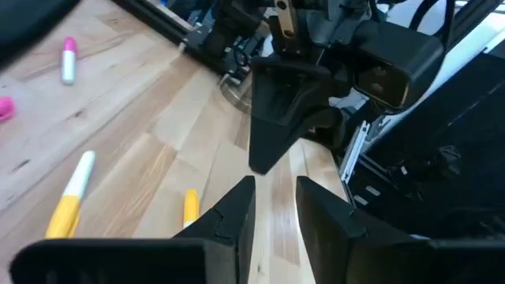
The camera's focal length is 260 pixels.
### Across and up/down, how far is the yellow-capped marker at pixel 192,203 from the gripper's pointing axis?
6.9 cm left, 8.0 cm down

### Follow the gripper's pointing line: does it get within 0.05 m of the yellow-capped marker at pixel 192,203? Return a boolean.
False

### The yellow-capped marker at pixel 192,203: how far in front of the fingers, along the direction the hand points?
~11.1 cm

